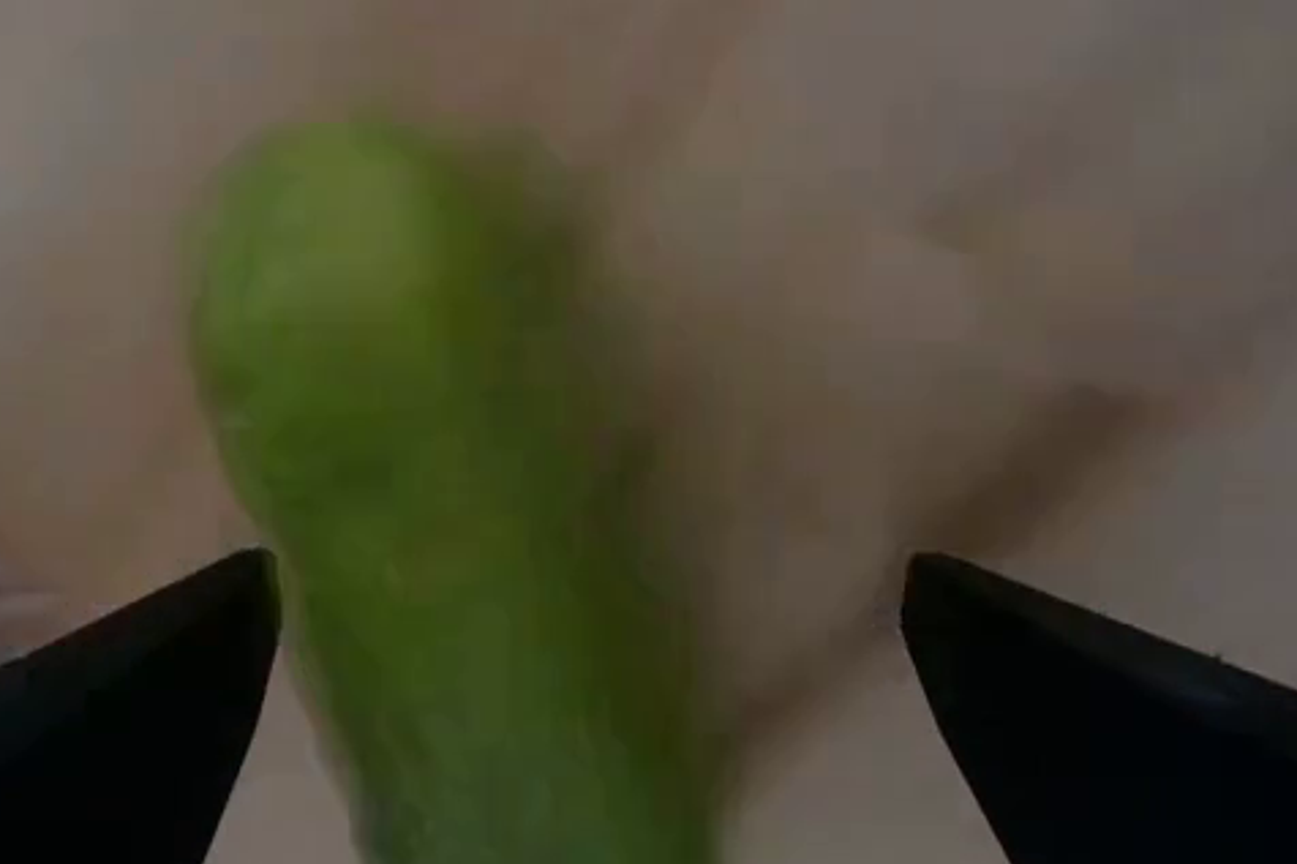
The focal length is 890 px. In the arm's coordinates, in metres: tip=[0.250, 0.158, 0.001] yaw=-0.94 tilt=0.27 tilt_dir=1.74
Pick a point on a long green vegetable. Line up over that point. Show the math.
Long green vegetable: at (442, 576)
Going straight down, the gripper lands at: (616, 586)
Offset right in the image ≈ -0.022 m
Offset up in the image ≈ 0.002 m
Image right, in the arm's axes = (cos(yaw), sin(yaw)) = (cos(-0.94), sin(-0.94)) = (0.590, -0.808)
Image up, in the arm's axes = (-sin(yaw), cos(yaw)) = (0.808, 0.590)
Move = offset right · image right + offset up · image up = -0.022 · (0.590, -0.808) + 0.002 · (0.808, 0.590) = (-0.011, 0.019) m
New position = tip + move = (0.250, 0.158) + (-0.011, 0.019) = (0.239, 0.177) m
Distance to move = √((-0.011)² + 0.019²) = 0.022 m
Lined up already (within 0.02 m)? 0.022 ≥ 0.02, so no
